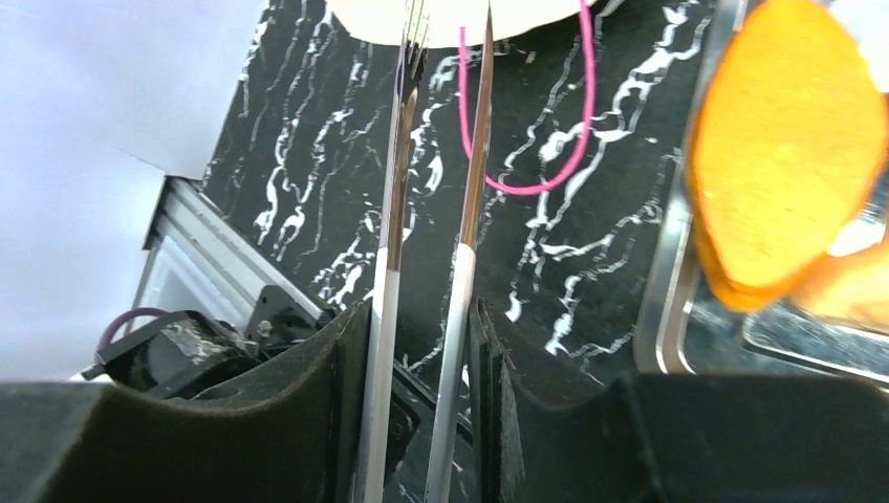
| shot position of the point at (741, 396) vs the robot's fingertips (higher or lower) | Lower. |
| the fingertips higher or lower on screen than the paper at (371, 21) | Lower. |
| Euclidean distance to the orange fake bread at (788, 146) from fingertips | 16 centimetres. |
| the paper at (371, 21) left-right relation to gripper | Left. |
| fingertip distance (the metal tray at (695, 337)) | 16 centimetres. |
